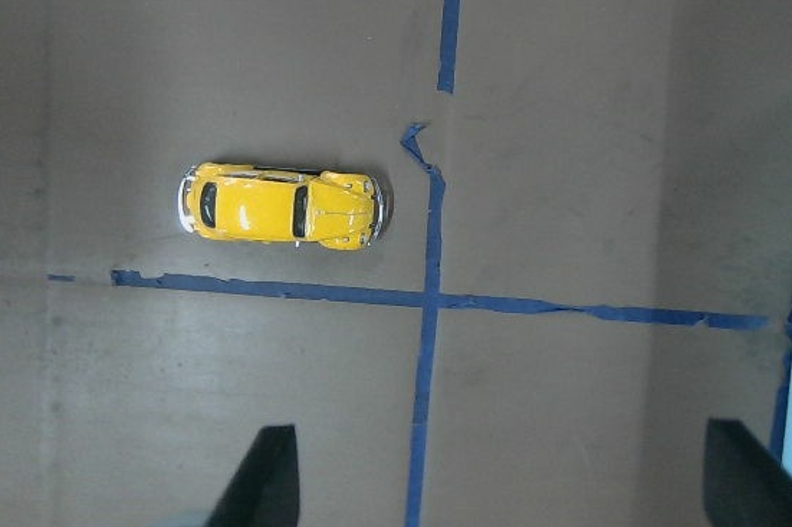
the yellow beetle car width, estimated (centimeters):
4.5
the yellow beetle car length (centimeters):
13.7
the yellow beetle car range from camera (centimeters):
38.9
